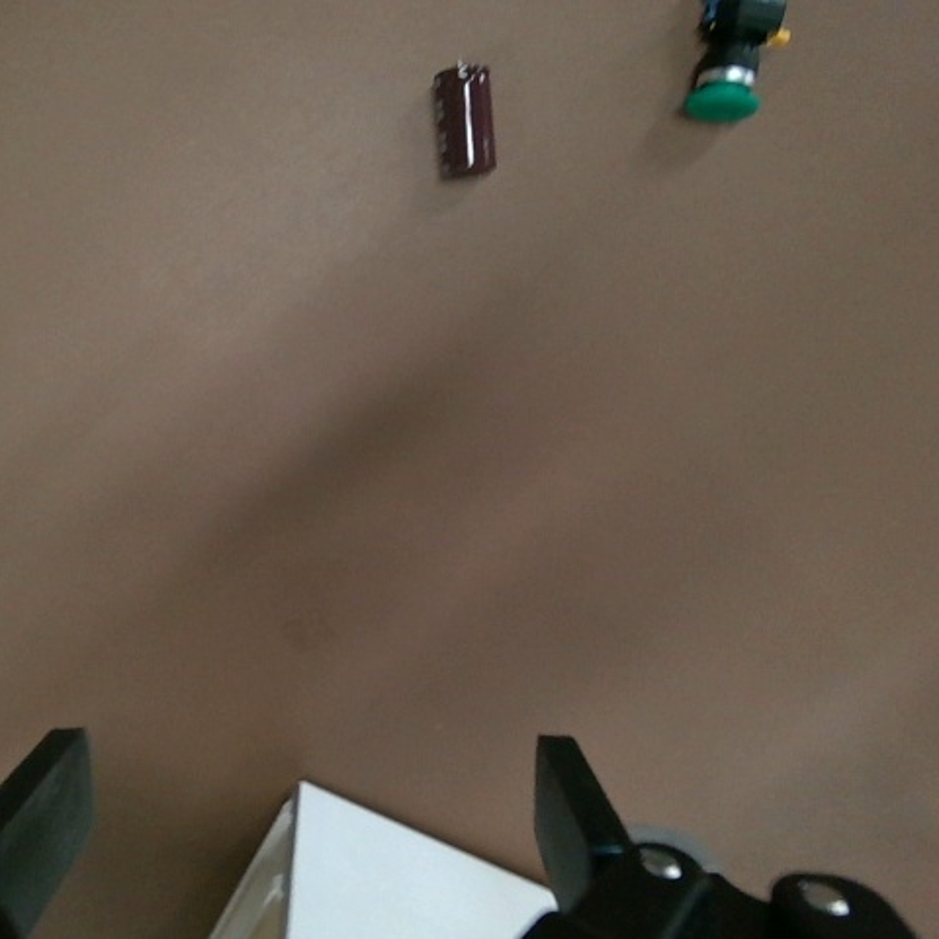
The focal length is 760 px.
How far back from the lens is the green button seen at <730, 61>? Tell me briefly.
39.8 cm or so.
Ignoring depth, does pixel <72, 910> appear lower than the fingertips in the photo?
Yes.
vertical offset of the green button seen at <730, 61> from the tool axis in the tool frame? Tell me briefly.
24.9 cm up.
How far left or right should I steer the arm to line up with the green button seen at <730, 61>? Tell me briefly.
About 20.5 cm to the right, I think.
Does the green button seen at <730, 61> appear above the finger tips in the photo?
Yes.
